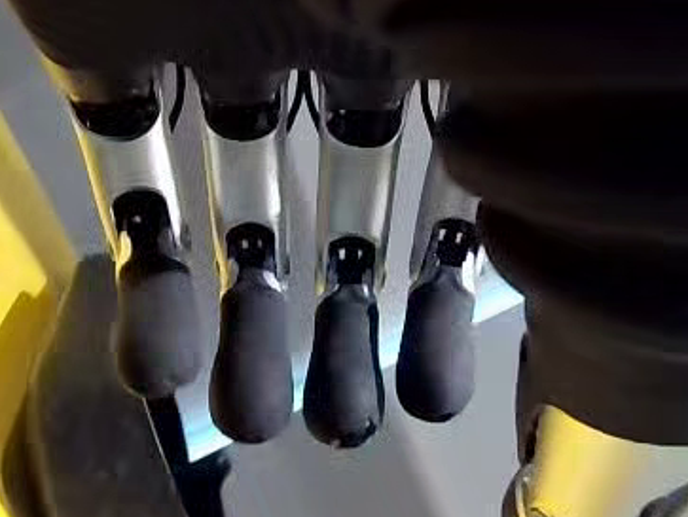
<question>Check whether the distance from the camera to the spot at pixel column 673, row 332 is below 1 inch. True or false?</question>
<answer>false</answer>
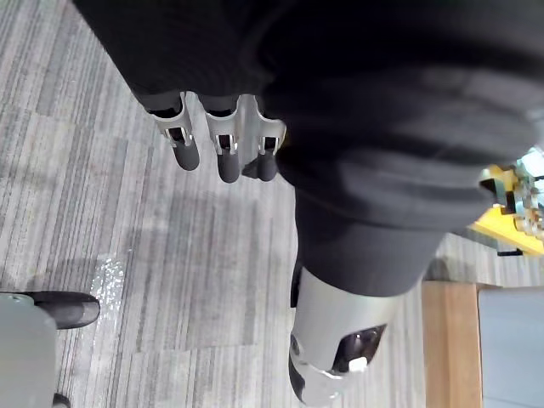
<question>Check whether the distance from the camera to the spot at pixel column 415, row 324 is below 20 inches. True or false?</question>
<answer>false</answer>
